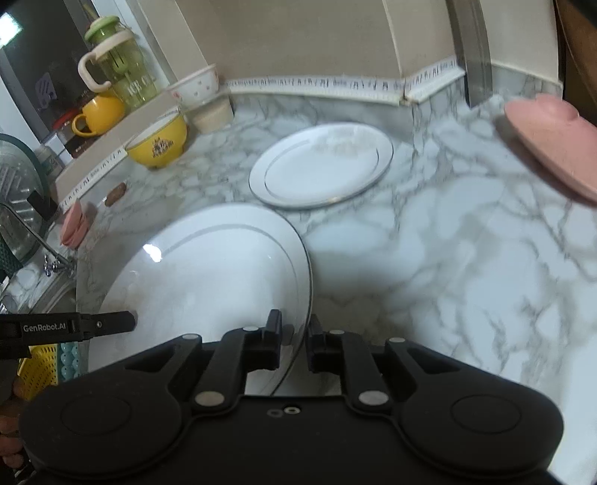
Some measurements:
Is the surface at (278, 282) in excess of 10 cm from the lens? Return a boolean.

true

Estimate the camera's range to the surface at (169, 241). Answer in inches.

8.6 in

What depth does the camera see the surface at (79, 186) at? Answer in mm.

455 mm

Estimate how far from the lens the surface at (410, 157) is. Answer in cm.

25.9 cm

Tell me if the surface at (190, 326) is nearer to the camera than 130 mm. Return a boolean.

false

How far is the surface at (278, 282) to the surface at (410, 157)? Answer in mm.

196 mm

